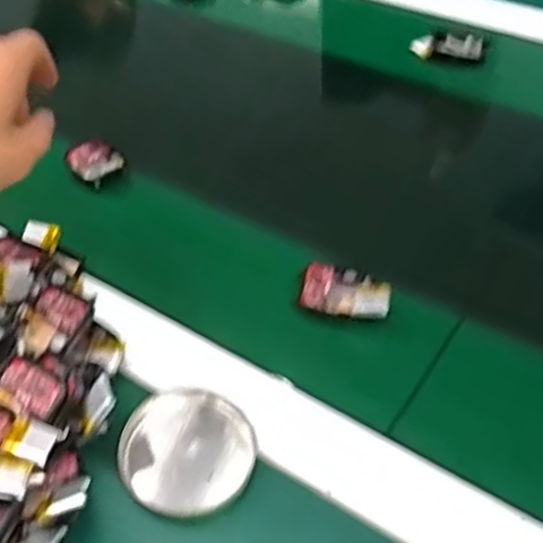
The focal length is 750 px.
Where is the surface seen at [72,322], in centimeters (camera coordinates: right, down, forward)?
(-10.5, 2.7, 38.7)

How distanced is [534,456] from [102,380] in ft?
1.54

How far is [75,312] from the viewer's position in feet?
1.27

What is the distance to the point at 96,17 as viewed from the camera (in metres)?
1.34

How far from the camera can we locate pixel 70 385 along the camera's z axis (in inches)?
13.85

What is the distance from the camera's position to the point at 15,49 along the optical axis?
35.6cm

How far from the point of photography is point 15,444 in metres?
0.32

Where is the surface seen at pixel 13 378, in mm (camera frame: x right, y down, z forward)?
(-125, 51, 352)

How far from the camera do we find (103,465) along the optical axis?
36.2 centimetres

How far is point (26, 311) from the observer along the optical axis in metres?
0.39

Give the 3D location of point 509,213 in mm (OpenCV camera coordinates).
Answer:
(298, -75, 979)

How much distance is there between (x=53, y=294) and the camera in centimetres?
39.8

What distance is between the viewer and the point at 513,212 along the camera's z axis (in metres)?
0.98

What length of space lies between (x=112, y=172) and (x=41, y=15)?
3.117 ft
